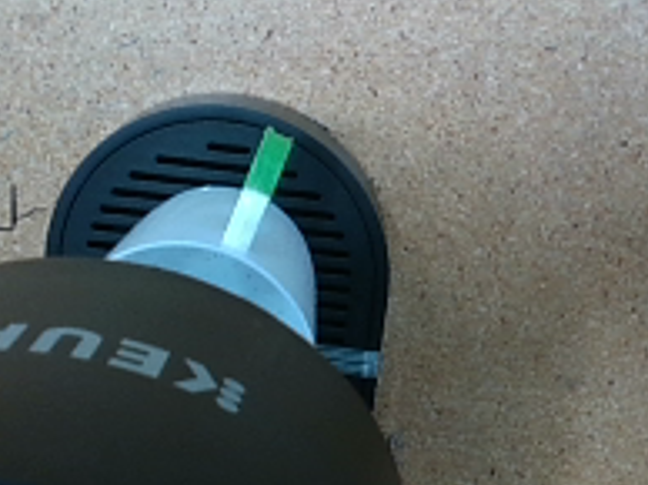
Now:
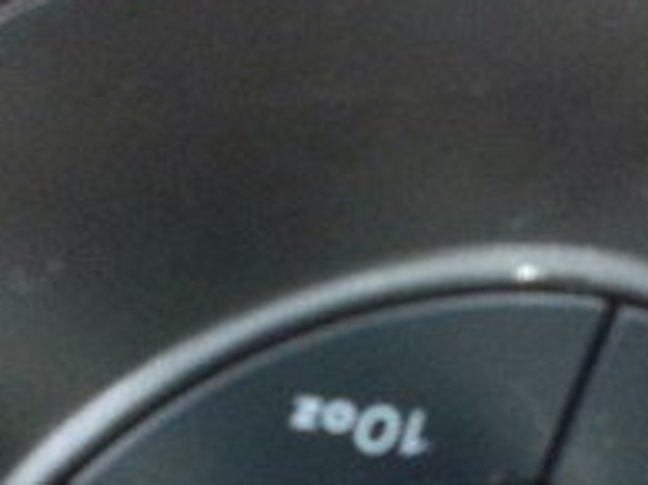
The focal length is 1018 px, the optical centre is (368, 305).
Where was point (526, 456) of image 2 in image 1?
out of view
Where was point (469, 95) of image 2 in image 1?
out of view
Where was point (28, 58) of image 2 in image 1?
out of view
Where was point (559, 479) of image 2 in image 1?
out of view
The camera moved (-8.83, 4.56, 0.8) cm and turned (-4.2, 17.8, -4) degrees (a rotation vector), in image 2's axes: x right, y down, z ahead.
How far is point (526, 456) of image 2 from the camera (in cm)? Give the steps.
In image 1: out of view, so can't triangulate
Depth by eye ≈ 6.2 cm
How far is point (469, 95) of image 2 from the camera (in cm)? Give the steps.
In image 1: out of view, so can't triangulate
Depth by eye ≈ 5.2 cm
